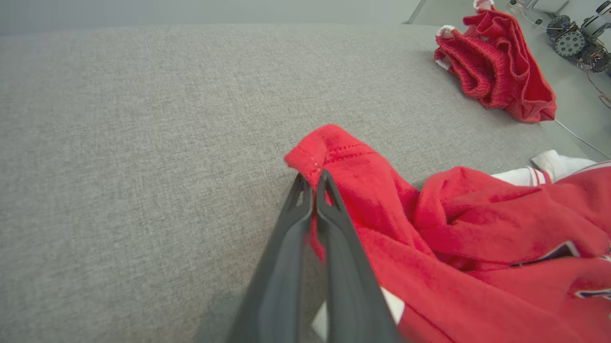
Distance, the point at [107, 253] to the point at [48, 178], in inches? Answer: around 2.0 in
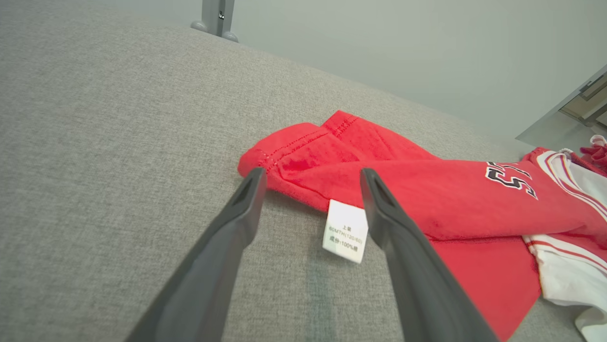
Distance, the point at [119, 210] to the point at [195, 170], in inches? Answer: around 1.6 in
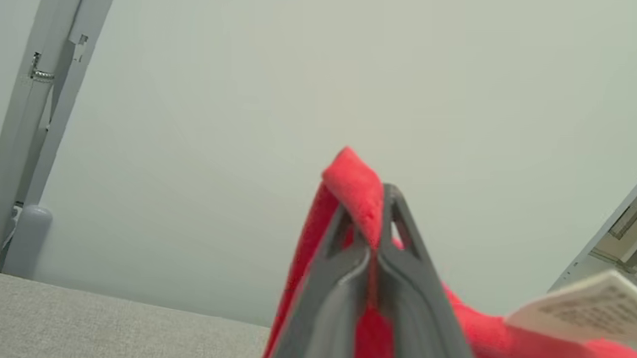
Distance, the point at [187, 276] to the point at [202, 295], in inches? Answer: around 1.7 in
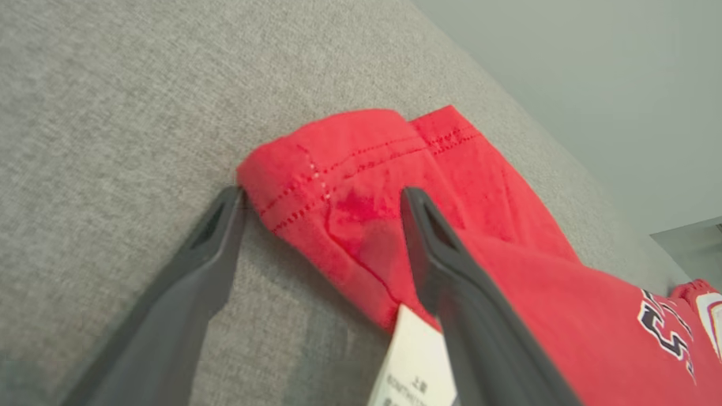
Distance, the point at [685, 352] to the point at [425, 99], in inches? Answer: around 8.0 in
